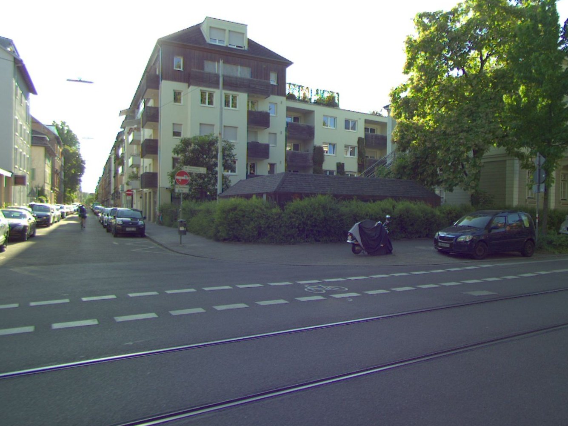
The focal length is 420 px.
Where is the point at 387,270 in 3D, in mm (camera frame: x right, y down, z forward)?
(2523, 1341, 10263)

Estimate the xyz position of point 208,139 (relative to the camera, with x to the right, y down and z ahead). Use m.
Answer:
(-5.45, -5.08, 30.20)

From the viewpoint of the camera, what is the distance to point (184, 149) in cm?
3013

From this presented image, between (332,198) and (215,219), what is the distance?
537cm

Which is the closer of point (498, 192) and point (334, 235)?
point (334, 235)

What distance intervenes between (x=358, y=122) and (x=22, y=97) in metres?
36.5

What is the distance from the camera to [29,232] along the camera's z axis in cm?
2097

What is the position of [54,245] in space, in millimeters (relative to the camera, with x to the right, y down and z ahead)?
(-8001, 1085, 14565)

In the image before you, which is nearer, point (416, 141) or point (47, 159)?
point (416, 141)

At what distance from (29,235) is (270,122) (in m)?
25.2

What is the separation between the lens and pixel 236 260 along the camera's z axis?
1176 centimetres

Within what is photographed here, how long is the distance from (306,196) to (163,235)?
716 centimetres

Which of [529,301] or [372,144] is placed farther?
[372,144]

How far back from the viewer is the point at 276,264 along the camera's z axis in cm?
1125

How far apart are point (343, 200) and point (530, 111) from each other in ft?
28.9

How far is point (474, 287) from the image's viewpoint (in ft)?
26.4

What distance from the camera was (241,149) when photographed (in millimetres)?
37786

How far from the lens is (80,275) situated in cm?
839

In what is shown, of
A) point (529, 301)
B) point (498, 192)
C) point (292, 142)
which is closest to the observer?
point (529, 301)

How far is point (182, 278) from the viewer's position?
8.46 m

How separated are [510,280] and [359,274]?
3215 millimetres

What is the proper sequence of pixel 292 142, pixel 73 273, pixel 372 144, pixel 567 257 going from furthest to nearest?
pixel 372 144
pixel 292 142
pixel 567 257
pixel 73 273

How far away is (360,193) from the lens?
65.3 feet
